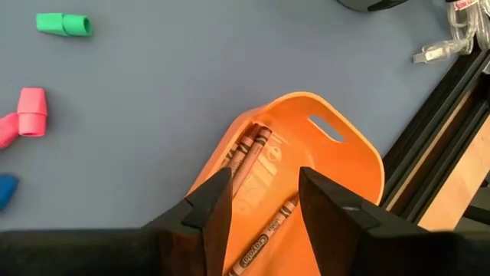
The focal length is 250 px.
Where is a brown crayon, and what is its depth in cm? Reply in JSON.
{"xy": [278, 218], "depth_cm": 19.2}
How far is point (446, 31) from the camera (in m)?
0.271
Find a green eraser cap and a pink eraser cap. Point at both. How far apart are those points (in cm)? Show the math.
Green eraser cap: pixel (62, 24), depth ~ 12.5 cm
Pink eraser cap: pixel (31, 107), depth ~ 12.4 cm
Offset in the image plane ~ 4.5 cm
Depth offset = 12.5 - 12.4 = 0.1 cm
Distance = sqrt(offset in the image plane**2 + depth offset**2) = sqrt(4.5**2 + 0.1**2) = 4.5 cm
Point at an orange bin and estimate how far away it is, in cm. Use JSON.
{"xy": [300, 146], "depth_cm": 19.4}
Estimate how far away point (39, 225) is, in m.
0.136
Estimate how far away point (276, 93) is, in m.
0.190
